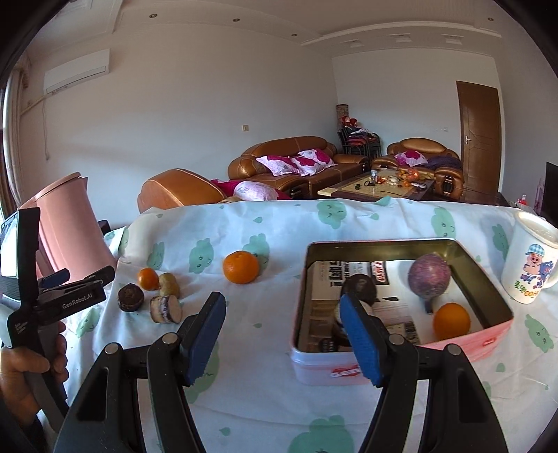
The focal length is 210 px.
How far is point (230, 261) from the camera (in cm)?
26.5
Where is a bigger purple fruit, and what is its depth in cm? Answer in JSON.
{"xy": [429, 273], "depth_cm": 17.2}
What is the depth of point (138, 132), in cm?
168.2
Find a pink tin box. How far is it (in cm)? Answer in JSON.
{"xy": [320, 360], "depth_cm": 12.1}
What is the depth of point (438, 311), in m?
0.149
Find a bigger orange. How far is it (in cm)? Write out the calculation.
Position in the image: (241, 266)
Endpoints: (222, 267), (258, 267)
Size in the image = 258 - 222 = 36 px
True size ≈ 4.7 cm
Depth = focal length * true size / size in the image = 210 * 4.7 / 36 = 27.4 cm
